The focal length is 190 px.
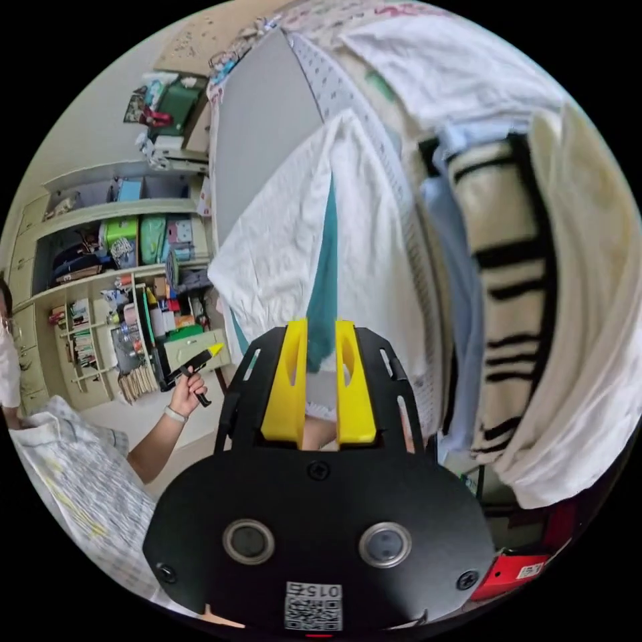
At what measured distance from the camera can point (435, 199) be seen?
0.135 m

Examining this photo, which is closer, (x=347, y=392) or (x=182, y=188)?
(x=347, y=392)

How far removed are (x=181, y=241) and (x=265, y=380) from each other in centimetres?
234.1

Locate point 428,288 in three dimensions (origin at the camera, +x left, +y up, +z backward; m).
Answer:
(-0.121, 0.043, -0.194)

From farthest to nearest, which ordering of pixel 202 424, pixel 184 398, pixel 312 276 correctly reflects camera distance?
pixel 202 424 → pixel 184 398 → pixel 312 276

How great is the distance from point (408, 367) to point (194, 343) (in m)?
1.986

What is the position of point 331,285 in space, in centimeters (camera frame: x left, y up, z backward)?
(-1.2, 5.4, -24.8)

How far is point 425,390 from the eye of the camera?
0.209m

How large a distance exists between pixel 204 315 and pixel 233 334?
201.4 centimetres

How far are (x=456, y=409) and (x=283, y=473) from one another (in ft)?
0.686

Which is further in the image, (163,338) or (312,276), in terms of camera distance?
(163,338)

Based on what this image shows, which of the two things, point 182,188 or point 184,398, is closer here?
point 184,398

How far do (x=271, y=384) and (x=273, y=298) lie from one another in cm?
28.8

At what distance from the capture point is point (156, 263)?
1.427 metres

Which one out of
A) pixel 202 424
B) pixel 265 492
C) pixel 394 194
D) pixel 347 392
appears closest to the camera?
pixel 265 492

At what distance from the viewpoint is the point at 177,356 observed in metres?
1.496

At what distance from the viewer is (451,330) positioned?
0.193 m

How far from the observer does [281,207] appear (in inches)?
11.08

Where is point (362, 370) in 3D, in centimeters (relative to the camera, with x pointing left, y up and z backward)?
(-1.8, -2.0, -8.2)

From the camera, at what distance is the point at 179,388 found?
0.413m

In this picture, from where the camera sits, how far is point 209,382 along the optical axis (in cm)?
216.0

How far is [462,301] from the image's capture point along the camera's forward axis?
16.3 centimetres

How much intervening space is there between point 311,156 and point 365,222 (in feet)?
0.475
